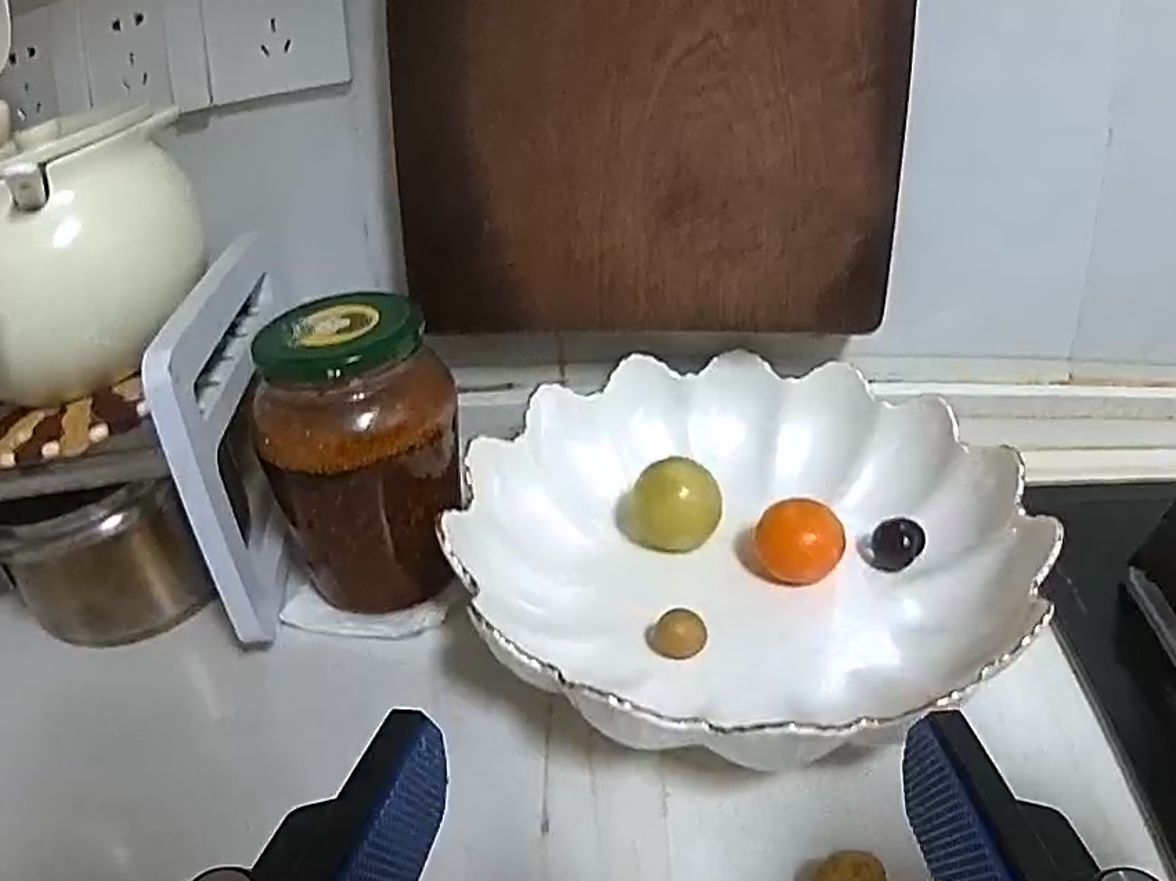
Is the green fruit at <671, 509> more than 2.4cm in width? Answer yes or no.
Yes
hey which is further back, the green fruit at <671, 509> or the green-lidded jar at <356, 410>
green fruit
Can you measure the dark berry at <894, 541> to the white scalloped dish at <803, 672>? Measure in cm. A rough figure will do. Just the number.
9
